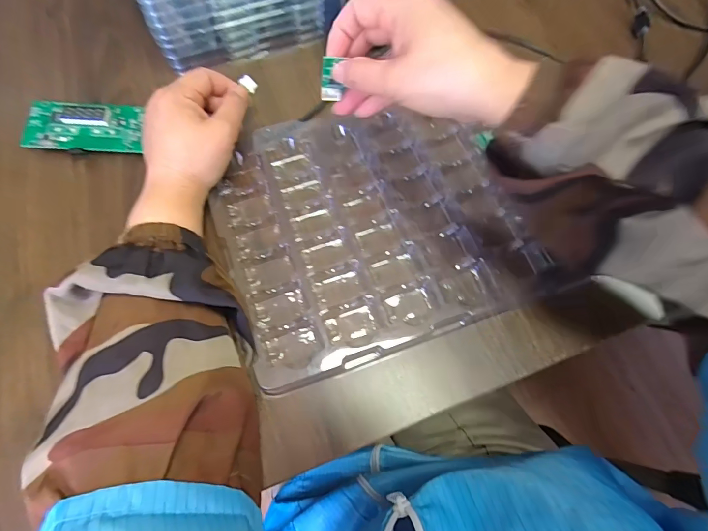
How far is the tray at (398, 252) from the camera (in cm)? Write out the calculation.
Edges: (255, 363), (547, 262)
Real size ≈ 25.2 cm
Size in pixels = √((547 − 255)² + (363 − 262)²) = 309 px
Focal length ≈ 390 px
Depth = focal length × real size / size in pixels = 390 × 25.2 / 309 = 31.8 cm
